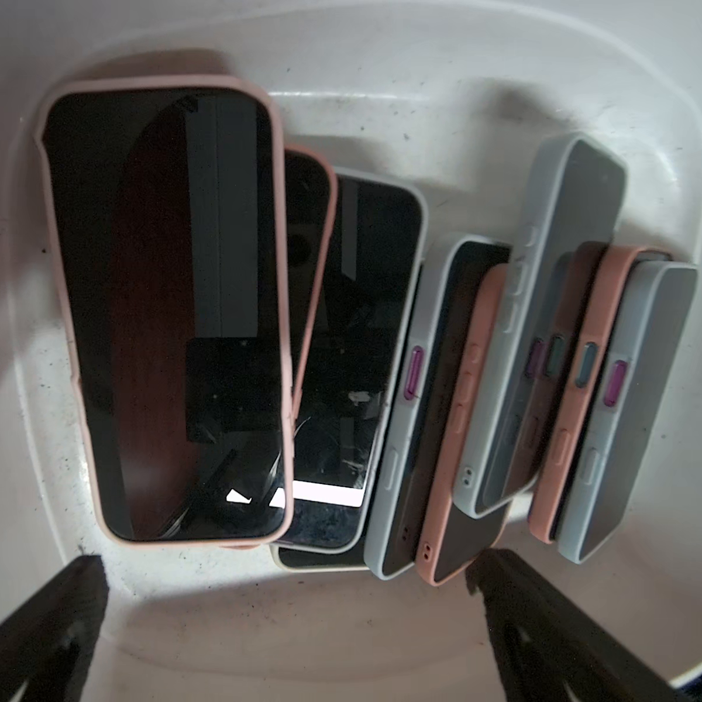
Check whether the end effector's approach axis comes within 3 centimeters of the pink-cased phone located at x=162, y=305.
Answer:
No
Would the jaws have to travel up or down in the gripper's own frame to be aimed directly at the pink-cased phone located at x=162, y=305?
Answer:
Up
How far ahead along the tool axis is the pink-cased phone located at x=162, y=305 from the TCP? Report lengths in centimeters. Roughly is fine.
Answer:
6 centimeters
